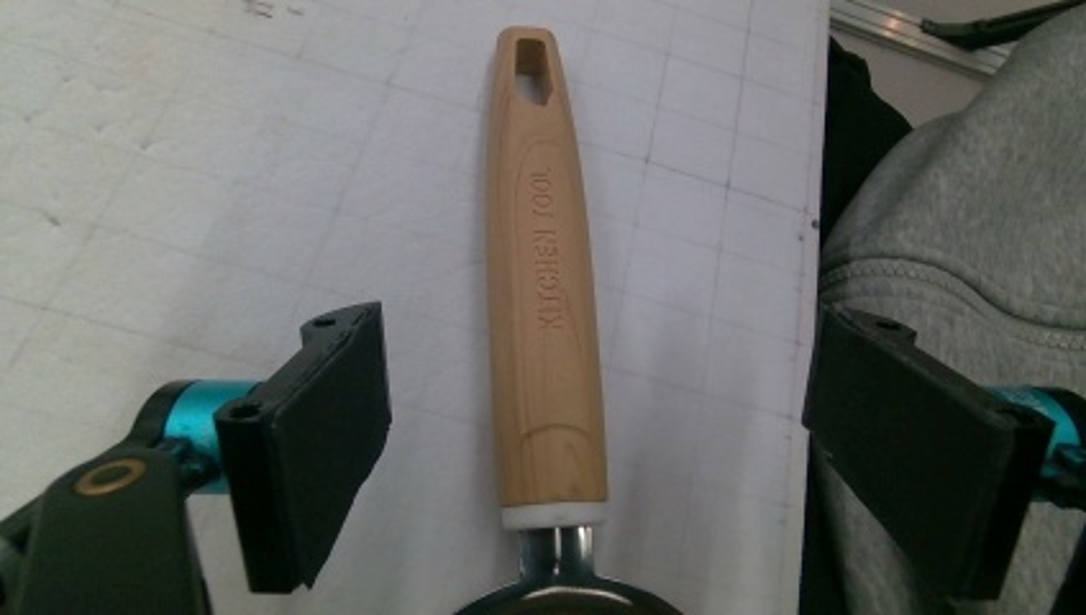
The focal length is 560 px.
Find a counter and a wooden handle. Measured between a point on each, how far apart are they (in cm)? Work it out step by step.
Counter: pixel (165, 155), depth ≈ 13.1 cm
Wooden handle: pixel (544, 270), depth ≈ 11.7 cm
Difference across the image ≈ 9.4 cm
Depth difference = 13.1 − 11.7 = 1.4 cm
Distance = √(difference across the image² + depth difference²) = √(9.4² + 1.4²) = 9.5 cm
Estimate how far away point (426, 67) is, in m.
0.151
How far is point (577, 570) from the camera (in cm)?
10.3
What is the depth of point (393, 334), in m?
0.126
